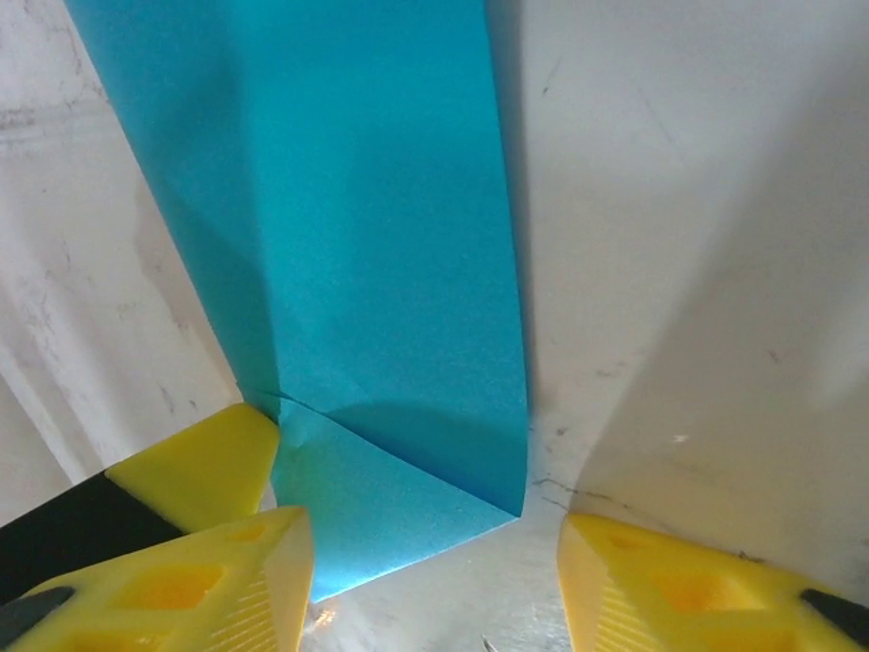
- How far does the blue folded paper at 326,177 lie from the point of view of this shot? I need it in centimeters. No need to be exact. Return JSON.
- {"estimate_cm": 9}
